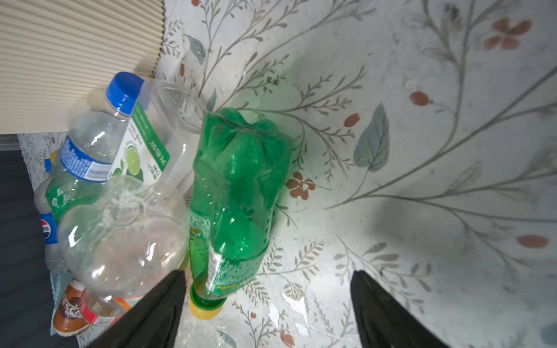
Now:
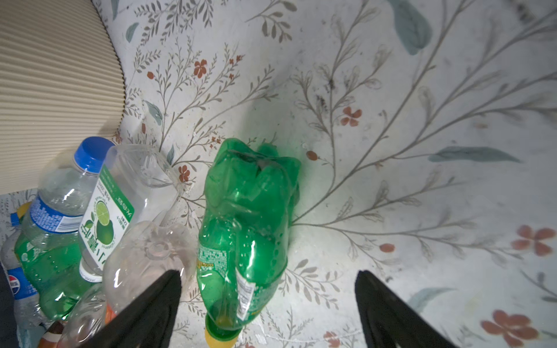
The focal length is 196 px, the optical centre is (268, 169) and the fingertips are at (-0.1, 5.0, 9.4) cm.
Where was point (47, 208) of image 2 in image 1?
[76, 150]
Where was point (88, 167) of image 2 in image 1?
[120, 106]
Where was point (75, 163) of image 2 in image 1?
[107, 100]
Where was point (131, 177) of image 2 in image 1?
[168, 116]
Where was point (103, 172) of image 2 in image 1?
[136, 110]
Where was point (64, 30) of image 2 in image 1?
out of view
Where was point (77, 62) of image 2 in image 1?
out of view
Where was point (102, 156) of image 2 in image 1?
[136, 92]
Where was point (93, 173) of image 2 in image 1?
[125, 115]
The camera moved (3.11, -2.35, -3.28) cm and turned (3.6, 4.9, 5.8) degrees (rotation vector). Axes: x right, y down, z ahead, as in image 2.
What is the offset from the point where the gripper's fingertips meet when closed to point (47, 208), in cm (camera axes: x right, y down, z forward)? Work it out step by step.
Same point in image 1: (76, 150)
Lens distortion: small, but non-square pixels can throw off triangulation
Depth ≈ 19.4 cm
Right of the camera ≈ -22.0 cm
Down from the camera ≈ 3.6 cm
From the fingertips = (right, down, depth) - fingertips = (-22.0, 3.6, 19.4) - (-0.1, 5.0, 9.4) = (-21.9, -1.4, 10.0) cm
Between the fingers? no
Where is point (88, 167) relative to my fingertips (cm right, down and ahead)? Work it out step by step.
Same point in image 1: (120, 106)
Lens distortion: small, but non-square pixels can throw off triangulation
Depth ≈ 18.4 cm
Right of the camera = (x - centre x) * depth / focal length = (88 - 268) * 18.4 / 196 = -16.9 cm
Down from the camera = (y - centre y) * depth / focal length = (167 - 169) * 18.4 / 196 = -0.2 cm
From the fingertips = (right, down, depth) - fingertips = (-16.9, -0.2, 18.4) - (-0.1, 5.0, 9.4) = (-16.8, -5.2, 9.0) cm
Between the fingers? no
